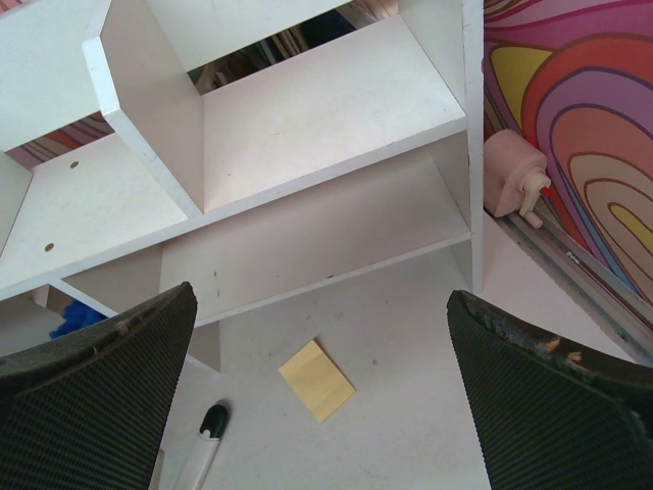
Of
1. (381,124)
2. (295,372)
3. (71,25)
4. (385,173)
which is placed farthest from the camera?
(295,372)

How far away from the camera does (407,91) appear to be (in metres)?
0.278

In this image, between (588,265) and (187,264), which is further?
(588,265)

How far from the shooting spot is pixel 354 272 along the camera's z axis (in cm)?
36.7

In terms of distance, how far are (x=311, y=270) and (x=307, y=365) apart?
135 millimetres

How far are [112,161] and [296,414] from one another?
308 millimetres

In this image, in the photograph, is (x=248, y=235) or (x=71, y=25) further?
(x=248, y=235)

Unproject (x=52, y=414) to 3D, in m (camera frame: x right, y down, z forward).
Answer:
(-0.049, 0.030, 0.072)

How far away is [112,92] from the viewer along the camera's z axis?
0.205 m

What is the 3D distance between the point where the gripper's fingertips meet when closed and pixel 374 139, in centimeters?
14.8

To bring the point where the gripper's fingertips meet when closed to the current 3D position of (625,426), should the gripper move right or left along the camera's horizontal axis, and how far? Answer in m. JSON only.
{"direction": "right", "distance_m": 0.049}

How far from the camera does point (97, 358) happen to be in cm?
8.6

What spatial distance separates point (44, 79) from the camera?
1.036 feet

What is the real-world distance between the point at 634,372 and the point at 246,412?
0.434 metres

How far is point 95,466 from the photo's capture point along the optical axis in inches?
3.39

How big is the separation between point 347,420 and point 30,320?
1.470 ft

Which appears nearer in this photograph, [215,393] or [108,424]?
[108,424]

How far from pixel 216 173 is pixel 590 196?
1.230ft

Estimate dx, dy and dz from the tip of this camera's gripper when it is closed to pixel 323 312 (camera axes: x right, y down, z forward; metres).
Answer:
(0.000, 0.059, 0.340)

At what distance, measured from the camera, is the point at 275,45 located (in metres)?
0.468

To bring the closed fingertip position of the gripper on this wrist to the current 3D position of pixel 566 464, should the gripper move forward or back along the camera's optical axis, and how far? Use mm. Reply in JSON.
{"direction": "back", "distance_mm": 71}

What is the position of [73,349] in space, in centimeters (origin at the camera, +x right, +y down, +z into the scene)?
(-5.4, 2.1, 8.5)

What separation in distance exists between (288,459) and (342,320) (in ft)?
0.520

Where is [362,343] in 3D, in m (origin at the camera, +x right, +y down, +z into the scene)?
(0.042, 0.106, 0.454)

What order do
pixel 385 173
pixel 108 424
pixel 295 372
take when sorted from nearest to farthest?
pixel 108 424
pixel 385 173
pixel 295 372

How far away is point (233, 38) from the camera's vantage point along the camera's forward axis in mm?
324

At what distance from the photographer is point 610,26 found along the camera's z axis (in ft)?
0.957
